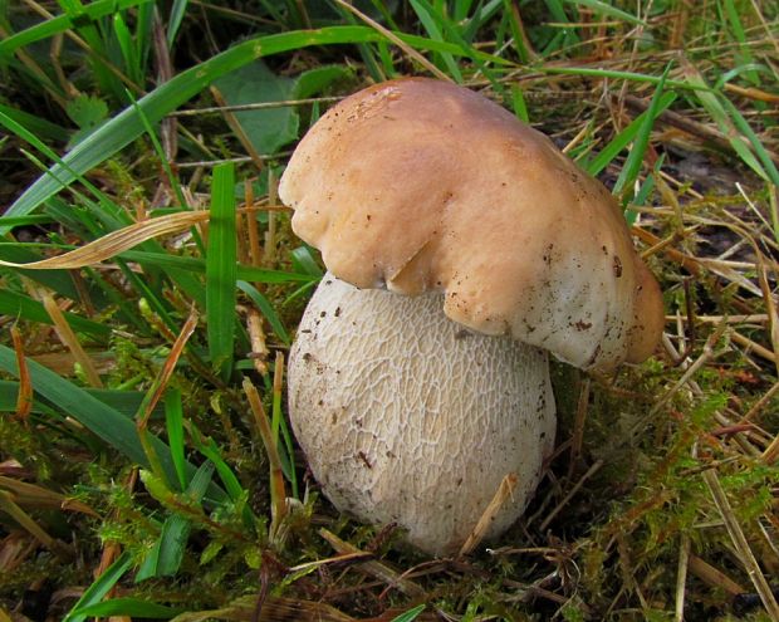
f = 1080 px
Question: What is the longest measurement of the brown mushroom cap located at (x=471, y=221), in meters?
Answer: Roughly 0.084 meters

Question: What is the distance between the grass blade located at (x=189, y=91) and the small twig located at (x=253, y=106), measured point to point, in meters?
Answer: Roughly 0.058 meters

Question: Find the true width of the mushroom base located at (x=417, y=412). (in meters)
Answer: Roughly 0.068 meters

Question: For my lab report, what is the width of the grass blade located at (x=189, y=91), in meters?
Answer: Roughly 0.006 meters

